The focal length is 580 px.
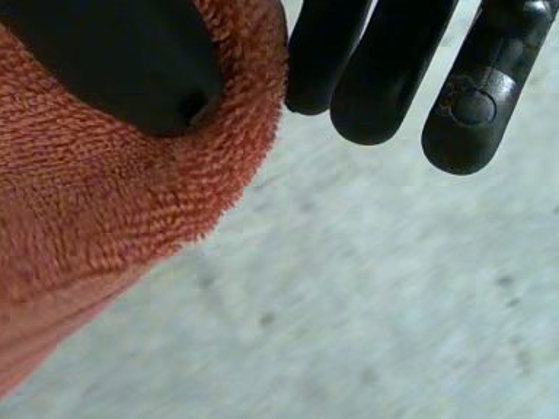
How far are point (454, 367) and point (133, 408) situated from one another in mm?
302

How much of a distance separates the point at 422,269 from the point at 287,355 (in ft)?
0.55

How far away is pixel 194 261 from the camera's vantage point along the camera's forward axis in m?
0.51

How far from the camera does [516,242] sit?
24.74 inches

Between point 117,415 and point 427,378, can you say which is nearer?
point 117,415

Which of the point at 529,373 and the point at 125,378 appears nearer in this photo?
the point at 125,378

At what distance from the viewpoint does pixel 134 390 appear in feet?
1.54

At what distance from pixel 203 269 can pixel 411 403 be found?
0.749 feet

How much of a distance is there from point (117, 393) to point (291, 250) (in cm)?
19.1

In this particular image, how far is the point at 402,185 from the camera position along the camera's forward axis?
598 mm

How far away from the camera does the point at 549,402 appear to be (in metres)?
0.59

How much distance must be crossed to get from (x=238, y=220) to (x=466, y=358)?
0.863 ft

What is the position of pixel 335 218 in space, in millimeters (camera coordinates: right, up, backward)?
(55, -9, -563)

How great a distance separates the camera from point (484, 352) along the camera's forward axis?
1.906 ft

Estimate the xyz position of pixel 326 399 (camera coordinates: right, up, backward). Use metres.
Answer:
(0.041, -0.165, -0.517)

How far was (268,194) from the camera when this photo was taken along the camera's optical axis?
1.792ft

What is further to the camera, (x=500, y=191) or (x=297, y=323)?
(x=500, y=191)

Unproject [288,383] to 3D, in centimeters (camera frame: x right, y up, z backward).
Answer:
(0.8, -14.9, -50.9)

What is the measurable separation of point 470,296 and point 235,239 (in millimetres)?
253

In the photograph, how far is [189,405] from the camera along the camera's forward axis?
47.9 cm

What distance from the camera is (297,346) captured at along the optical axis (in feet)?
1.71
